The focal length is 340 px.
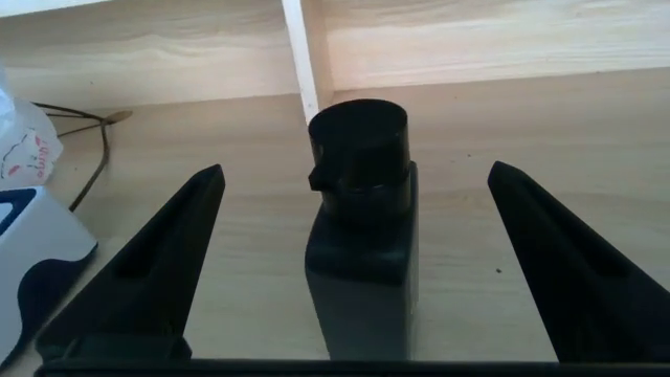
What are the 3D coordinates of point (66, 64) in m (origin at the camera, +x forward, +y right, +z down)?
(0.515, -0.402, -0.189)

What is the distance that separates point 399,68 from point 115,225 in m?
0.345

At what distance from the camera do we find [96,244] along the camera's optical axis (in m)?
0.290

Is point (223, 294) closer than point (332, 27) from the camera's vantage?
Yes

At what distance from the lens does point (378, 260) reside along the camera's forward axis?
0.112 metres

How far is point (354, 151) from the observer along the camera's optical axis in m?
0.099

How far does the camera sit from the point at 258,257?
26.1cm

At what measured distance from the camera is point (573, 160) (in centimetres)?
28.5

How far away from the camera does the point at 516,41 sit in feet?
1.198

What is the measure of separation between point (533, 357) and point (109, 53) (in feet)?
1.955

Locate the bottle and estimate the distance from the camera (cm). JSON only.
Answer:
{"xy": [360, 251], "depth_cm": 11.4}

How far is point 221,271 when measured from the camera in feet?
0.840

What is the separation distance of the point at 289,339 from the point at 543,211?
16.4 centimetres

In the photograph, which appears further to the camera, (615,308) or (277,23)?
(277,23)

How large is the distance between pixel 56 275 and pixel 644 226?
411mm

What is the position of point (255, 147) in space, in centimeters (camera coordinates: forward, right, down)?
(38.5, -8.7, -4.7)

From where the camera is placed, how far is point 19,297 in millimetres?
221

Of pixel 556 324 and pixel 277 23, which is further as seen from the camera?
pixel 277 23
